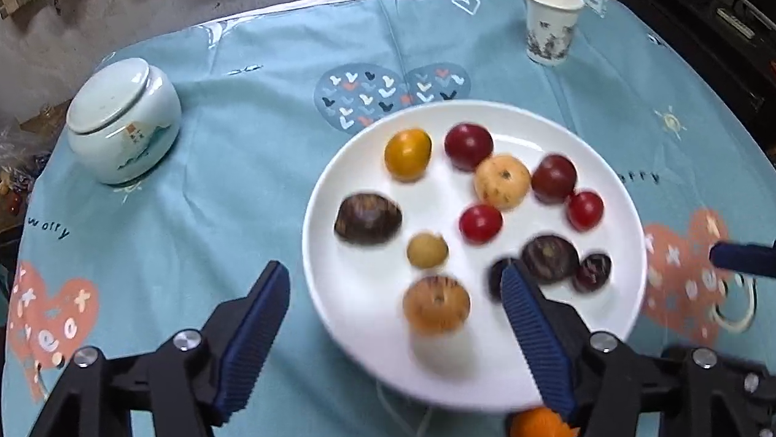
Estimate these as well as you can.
To tow the paper cup near (552, 8) toward the nearer side edge of the picture, do you pull it left?
=> No
Sliding a ruler held flat across the picture from its bottom edge upward, which of the fruit near (467, 142) or the paper cup near (552, 8) does the ruler reach first?
=> The fruit
